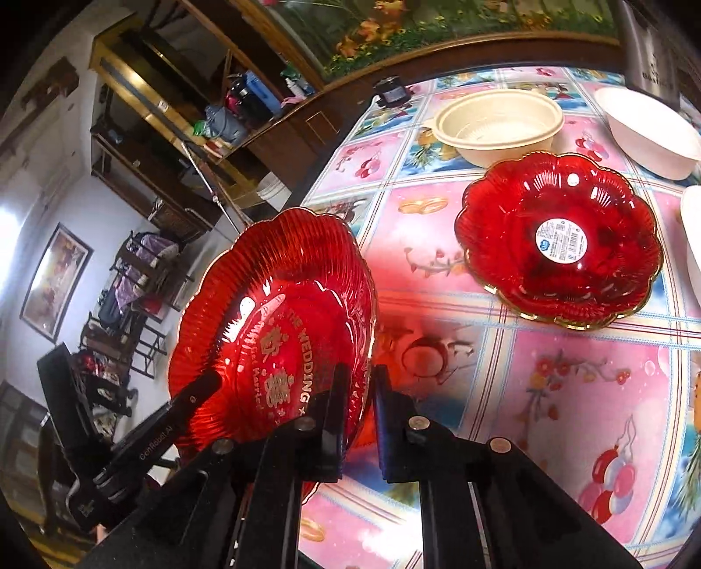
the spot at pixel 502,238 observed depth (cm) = 18.4
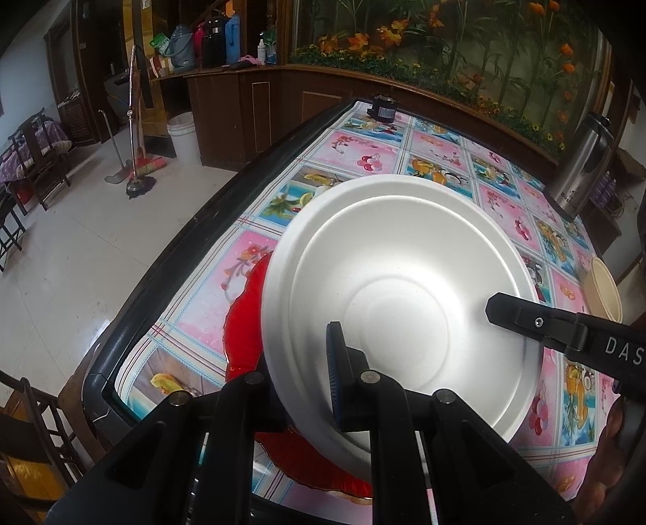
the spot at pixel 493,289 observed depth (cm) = 12.5
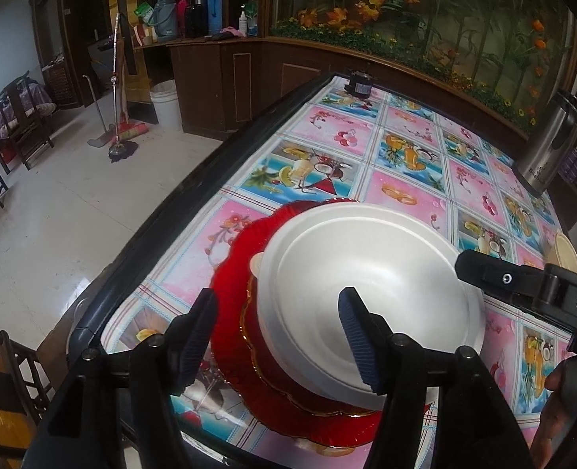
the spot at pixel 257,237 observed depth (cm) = 19.3
